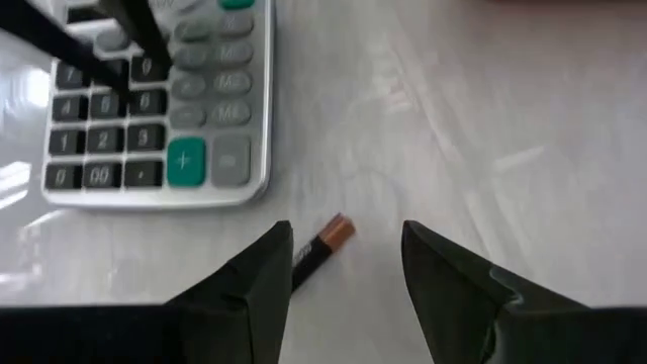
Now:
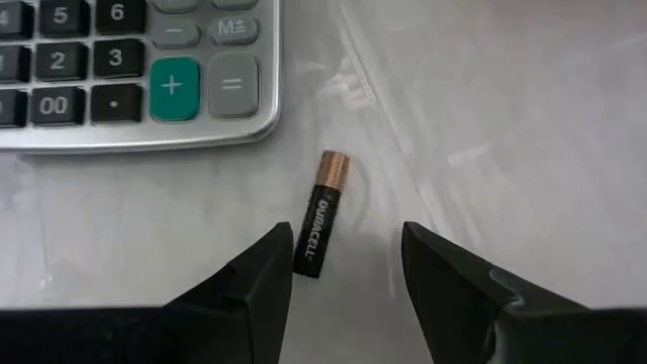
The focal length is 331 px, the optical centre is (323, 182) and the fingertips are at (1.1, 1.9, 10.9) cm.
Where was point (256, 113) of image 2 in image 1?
[248, 181]
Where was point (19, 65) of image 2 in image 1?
[77, 142]
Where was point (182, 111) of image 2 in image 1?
[192, 180]
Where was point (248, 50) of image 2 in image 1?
[242, 129]
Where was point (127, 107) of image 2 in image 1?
[150, 177]
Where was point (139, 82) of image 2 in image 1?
[160, 155]
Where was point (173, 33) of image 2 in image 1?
[185, 116]
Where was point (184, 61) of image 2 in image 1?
[193, 140]
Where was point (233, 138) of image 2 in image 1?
[229, 201]
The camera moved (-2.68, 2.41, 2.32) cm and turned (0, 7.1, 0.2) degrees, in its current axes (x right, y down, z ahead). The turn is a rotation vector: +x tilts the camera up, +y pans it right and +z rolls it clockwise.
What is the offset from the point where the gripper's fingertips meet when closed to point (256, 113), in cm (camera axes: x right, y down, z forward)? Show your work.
Same point in image 1: (248, 181)
Lens distortion: small
With the camera's turn undone = (248, 181) rotated by (0, -7.1, -0.2) degrees = (203, 181)
Parallax in y = 181 - 113 = 68 px
Pixels from centre = 181 - 182 = -1 px
Depth = (focal length * move down - pixels from centre * move ahead) / parallax = (331 * 2.41 - (-1) * 2.32) / 68 = (797.71 - (-2.32)) / 68 = 800.03 / 68 = 11.8 cm
Right of the camera = (x - centre x) * depth / focal length = (256 - 323) * 11.8 / 331 = -2.4 cm
Down from the camera = (y - centre y) * depth / focal length = (113 - 182) * 11.8 / 331 = -2.5 cm
Offset = (right, down, depth) - fingertips = (-2.4, -2.5, 11.8) - (1.1, 1.9, 10.9) = (-3.5, -4.4, 0.9) cm
Between the fingers? no
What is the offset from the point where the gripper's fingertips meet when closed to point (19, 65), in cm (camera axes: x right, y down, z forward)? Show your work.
Same point in image 1: (77, 142)
Lens distortion: small
With the camera's turn undone = (77, 142) rotated by (0, -7.1, -0.2) degrees = (6, 139)
Parallax in y = 139 - 65 = 74 px
Pixels from centre = 139 - 182 = -43 px
Depth = (focal length * move down - pixels from centre * move ahead) / parallax = (331 * 2.41 - (-43) * 2.32) / 74 = (797.71 - (-99.76)) / 74 = 897.47 / 74 = 12.1 cm
Right of the camera = (x - centre x) * depth / focal length = (19 - 323) * 12.1 / 331 = -11.1 cm
Down from the camera = (y - centre y) * depth / focal length = (65 - 182) * 12.1 / 331 = -4.3 cm
Offset = (right, down, depth) - fingertips = (-11.1, -4.3, 12.1) - (1.1, 1.9, 10.9) = (-12.2, -6.2, 1.2) cm
Between the fingers? no
